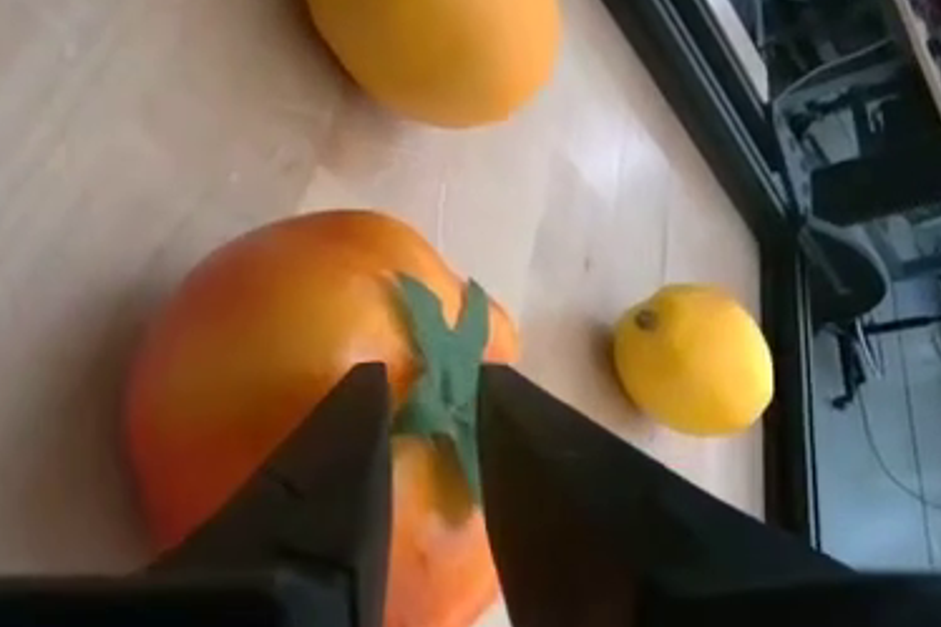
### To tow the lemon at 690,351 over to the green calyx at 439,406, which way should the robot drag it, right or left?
Left.

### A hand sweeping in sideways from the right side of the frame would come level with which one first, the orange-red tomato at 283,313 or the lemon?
The lemon.

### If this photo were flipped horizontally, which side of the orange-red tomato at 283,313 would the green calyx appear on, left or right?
Left.

